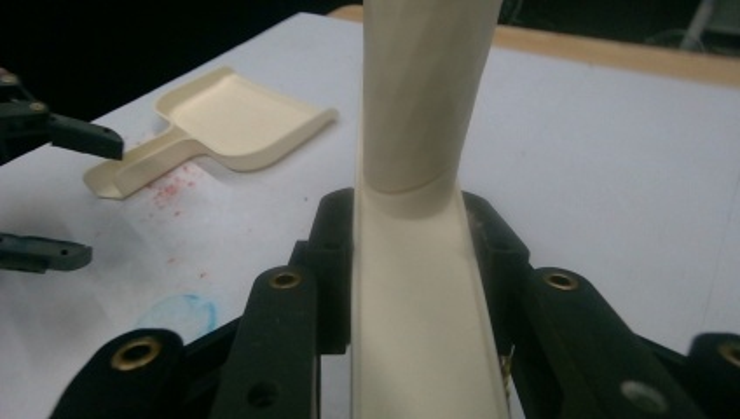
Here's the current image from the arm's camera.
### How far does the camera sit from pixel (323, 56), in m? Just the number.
0.440

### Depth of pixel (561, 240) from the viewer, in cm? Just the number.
22.1

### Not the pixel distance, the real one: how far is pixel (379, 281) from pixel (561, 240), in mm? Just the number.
178

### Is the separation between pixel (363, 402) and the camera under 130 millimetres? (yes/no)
yes

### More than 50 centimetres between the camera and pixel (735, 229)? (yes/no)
no

